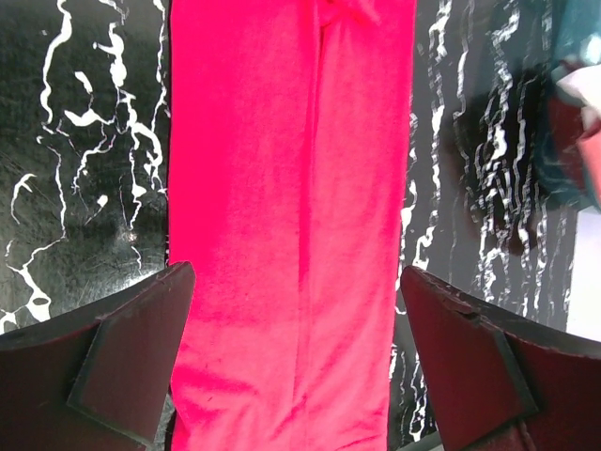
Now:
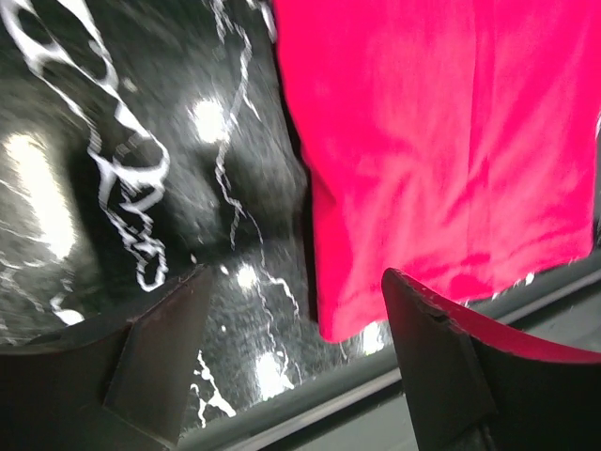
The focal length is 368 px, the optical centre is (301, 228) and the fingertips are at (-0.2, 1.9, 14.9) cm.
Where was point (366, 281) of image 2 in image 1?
out of view
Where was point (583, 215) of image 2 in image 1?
[381, 427]
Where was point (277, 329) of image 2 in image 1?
out of view
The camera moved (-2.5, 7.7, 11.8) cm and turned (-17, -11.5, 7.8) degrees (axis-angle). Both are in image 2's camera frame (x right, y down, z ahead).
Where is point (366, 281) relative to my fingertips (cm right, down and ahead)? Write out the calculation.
In image 1: out of view, so can't triangulate
Depth ≈ 18.7 cm
Right of the camera = (x − centre x) × depth ÷ focal length = (366 − 301) × 18.7 ÷ 368 = 3.3 cm
Down from the camera = (y − centre y) × depth ÷ focal length = (281 − 228) × 18.7 ÷ 368 = 2.7 cm
Offset = (right, down, depth) − fingertips = (3.3, 2.7, 18.7) − (-0.2, 1.9, 14.9) = (3.5, 0.8, 3.8) cm
Between the fingers? no
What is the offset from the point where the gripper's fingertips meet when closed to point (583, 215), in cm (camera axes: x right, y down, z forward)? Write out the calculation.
In image 1: (381, 427)
Lens distortion: small
Without the rotation = (381, 427) rotated by (17, 11.5, -7.8) degrees = (469, 294)
Shift in x = 469 − 583 = -114 px
Pixels from centre = 469 − 301 = 168 px
Depth = (focal length × move right − pixels from centre × move ahead) ÷ shift = (368 × (-2.5) − 168 × 11.8) ÷ (-114) = (-920 − 1982.4) ÷ (-114) = -2902.4 ÷ (-114) = 25.5 cm
Right of the camera ≈ 19.9 cm
Down from the camera ≈ -0.9 cm
Offset = (right, down, depth) − fingertips = (19.9, -0.9, 25.5) − (-0.2, 1.9, 14.9) = (20.1, -2.8, 10.6) cm
Between the fingers? no
